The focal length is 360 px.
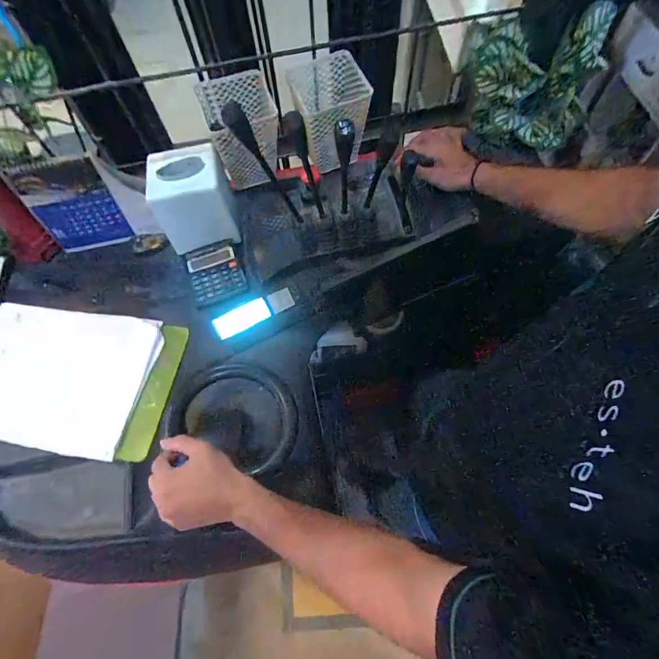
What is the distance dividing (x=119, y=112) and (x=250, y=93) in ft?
1.175

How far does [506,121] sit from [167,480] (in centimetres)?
78.5

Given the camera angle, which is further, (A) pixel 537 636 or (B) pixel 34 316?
(B) pixel 34 316

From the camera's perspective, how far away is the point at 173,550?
0.530 metres

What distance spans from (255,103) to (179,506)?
0.648m

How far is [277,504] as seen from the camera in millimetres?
440

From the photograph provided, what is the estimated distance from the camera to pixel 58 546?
1.661 ft

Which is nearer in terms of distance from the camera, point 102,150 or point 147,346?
point 147,346

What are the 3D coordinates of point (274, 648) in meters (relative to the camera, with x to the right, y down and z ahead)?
(-0.284, 1.649, 1.865)

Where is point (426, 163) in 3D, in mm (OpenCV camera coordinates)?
(165, -281, 612)

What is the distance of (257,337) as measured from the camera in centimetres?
68.3

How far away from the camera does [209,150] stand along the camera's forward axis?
630 millimetres

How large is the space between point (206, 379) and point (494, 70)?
2.401 ft

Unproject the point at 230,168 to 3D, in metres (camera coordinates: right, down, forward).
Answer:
(-0.184, -0.299, 0.669)

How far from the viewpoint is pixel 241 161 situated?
2.152ft

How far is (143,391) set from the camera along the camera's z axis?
0.592 metres

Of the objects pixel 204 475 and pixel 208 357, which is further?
pixel 208 357

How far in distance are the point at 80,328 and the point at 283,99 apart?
0.546 m

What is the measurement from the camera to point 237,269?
682 millimetres

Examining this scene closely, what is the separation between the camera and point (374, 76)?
89.2 cm

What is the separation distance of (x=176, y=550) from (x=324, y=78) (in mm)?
811

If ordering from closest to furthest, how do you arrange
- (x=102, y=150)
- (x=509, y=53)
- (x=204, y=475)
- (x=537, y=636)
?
(x=537, y=636) < (x=204, y=475) < (x=509, y=53) < (x=102, y=150)

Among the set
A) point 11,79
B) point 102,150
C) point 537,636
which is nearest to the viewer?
point 537,636
